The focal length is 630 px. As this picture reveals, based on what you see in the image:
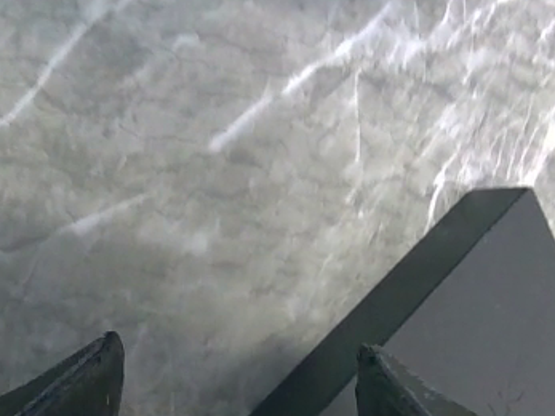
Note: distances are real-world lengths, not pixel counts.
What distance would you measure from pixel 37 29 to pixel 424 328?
12.8 centimetres

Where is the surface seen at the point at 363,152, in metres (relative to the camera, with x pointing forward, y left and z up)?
(0.202, -0.027, 0.017)

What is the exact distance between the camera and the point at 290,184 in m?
0.187

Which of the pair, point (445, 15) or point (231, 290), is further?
point (445, 15)

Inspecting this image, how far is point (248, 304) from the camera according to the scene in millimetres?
179

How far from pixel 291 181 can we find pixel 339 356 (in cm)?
5.3

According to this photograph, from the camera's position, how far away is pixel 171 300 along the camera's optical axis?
16.7 cm

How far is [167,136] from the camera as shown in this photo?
16.8 centimetres

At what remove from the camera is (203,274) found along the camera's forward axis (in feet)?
0.565

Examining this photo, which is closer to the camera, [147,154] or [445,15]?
[147,154]

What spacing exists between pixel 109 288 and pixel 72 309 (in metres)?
0.011

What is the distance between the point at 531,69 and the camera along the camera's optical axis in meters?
0.243

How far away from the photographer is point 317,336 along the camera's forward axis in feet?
0.626

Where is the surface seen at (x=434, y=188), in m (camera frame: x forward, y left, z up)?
(0.217, -0.053, 0.006)

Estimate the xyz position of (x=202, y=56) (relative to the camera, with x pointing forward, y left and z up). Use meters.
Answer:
(0.174, 0.020, 0.040)

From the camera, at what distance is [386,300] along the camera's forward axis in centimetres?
19.0

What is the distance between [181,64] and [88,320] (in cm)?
7.1

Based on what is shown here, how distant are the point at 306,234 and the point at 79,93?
75 mm

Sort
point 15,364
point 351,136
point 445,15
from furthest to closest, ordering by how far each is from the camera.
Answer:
point 445,15 > point 351,136 > point 15,364

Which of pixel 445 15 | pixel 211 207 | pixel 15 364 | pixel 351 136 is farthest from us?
pixel 445 15

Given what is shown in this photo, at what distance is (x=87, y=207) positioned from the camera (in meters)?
0.156

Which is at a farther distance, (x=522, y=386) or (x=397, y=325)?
(x=522, y=386)

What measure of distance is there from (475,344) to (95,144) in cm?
12.5
